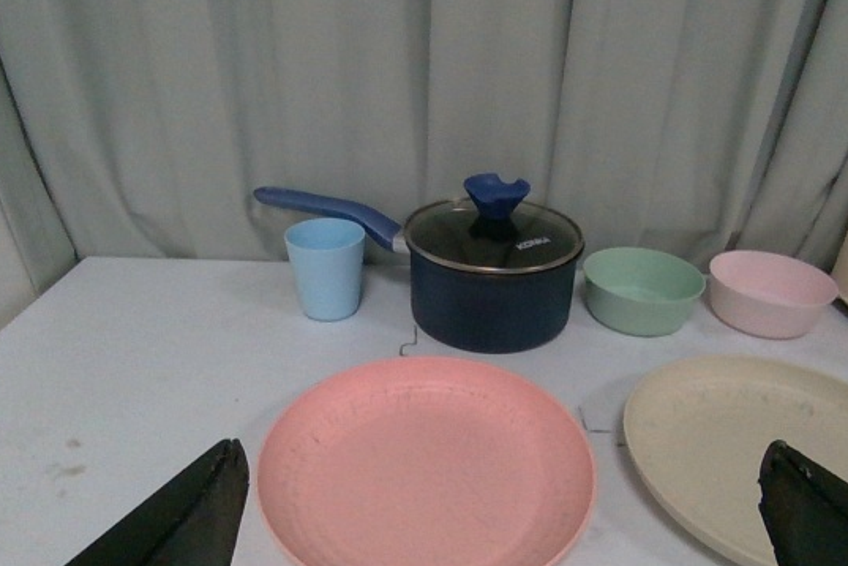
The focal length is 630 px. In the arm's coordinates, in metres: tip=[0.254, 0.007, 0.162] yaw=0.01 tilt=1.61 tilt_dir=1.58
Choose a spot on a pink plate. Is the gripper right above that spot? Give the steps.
Pink plate: pixel (425, 484)
Going straight down, the gripper lands: below the image
Offset right in the image ~ -0.004 m
Offset up in the image ~ 0.252 m
Image right, in the arm's axes = (cos(yaw), sin(yaw)) = (cos(0.01), sin(0.01)) = (1.000, 0.010)
Image up, in the arm's axes = (-sin(yaw), cos(yaw)) = (-0.010, 1.000)
Move = offset right * image right + offset up * image up = -0.004 * (1.000, 0.010) + 0.252 * (-0.010, 1.000) = (-0.007, 0.252) m
Goal = tip + move = (0.254, 0.007) + (-0.007, 0.252) = (0.247, 0.259) m
Length of the move = sqrt((-0.007)**2 + 0.252**2) = 0.252 m
Lined up (within 0.02 m)? 0.252 >= 0.02, so no
